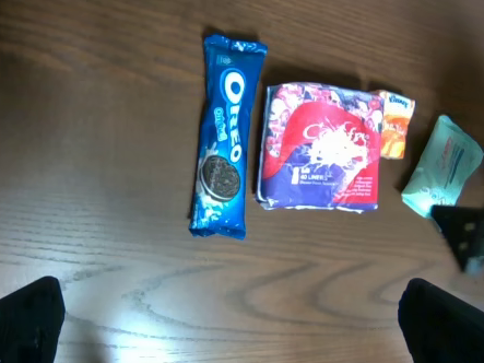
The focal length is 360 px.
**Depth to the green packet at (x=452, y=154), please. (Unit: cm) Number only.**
44

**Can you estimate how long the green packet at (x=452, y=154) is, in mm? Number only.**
122

